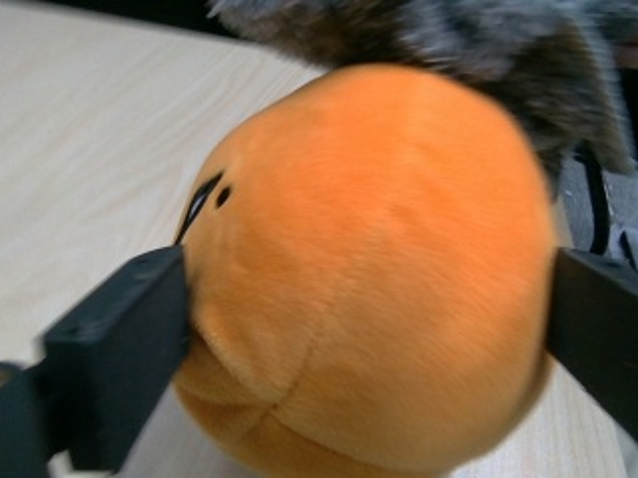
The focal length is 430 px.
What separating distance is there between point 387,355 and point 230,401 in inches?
1.26

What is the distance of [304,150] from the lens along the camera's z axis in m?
0.081

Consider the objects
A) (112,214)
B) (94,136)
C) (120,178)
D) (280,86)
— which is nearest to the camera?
(112,214)

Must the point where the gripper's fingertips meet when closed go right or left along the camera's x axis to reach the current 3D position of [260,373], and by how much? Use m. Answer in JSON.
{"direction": "left", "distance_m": 0.022}

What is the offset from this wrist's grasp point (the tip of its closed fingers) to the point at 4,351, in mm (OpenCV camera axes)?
(-135, 36, 57)

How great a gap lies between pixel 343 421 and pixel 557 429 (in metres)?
0.131

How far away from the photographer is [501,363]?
7.8 centimetres

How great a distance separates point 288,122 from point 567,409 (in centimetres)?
16.2

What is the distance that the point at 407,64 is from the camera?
0.123 meters

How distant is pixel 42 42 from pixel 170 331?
1.420 feet

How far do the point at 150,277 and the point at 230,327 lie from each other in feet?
0.053

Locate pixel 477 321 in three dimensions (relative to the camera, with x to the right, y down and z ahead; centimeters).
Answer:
(2.8, 1.5, 7.6)

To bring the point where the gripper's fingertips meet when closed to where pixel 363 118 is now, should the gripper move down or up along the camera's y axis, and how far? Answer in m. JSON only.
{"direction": "up", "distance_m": 0.032}

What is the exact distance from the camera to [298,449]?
79mm

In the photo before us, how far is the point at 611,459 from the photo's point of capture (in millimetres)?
157

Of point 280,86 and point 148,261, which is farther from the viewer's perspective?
point 280,86

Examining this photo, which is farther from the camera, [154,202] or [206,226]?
[154,202]

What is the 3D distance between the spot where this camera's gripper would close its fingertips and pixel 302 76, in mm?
311

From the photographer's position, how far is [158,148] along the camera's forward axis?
28.3 cm

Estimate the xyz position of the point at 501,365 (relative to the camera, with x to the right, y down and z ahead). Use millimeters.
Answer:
(33, 23, 78)

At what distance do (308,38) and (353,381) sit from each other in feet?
0.333

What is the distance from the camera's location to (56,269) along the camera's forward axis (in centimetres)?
20.2

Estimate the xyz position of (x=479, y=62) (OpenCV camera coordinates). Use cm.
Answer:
(4.4, -4.8, 11.7)

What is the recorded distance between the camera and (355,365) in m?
0.072

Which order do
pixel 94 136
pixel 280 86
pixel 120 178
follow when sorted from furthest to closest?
pixel 280 86 → pixel 94 136 → pixel 120 178

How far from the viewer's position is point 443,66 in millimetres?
118

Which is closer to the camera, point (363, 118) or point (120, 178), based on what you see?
point (363, 118)
